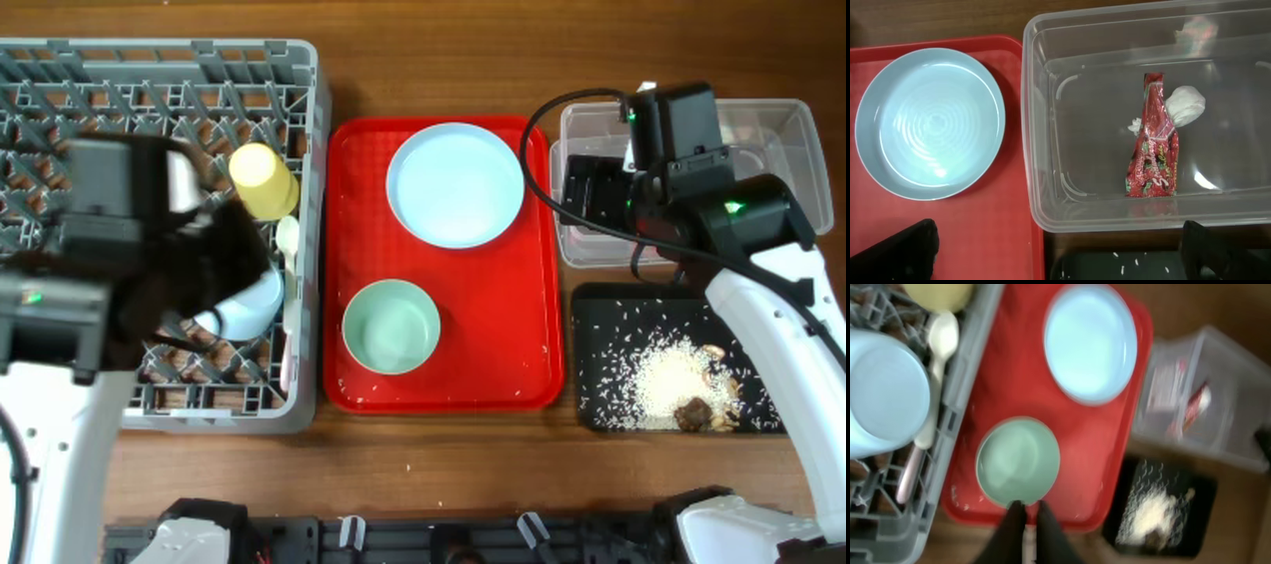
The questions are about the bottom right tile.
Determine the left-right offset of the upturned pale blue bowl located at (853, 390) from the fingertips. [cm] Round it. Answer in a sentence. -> Centering the tool tip on the upturned pale blue bowl located at (853, 390) calls for a sideways translation of 13 cm left.
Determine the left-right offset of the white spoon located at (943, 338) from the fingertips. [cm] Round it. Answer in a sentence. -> Centering the tool tip on the white spoon located at (943, 338) calls for a sideways translation of 10 cm left.
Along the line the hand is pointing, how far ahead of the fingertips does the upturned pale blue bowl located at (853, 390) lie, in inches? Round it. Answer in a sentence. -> The remaining forward travel before the fingers are even with the upturned pale blue bowl located at (853, 390) is 4 in.
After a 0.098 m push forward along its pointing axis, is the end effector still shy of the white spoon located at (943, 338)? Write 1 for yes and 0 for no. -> 1
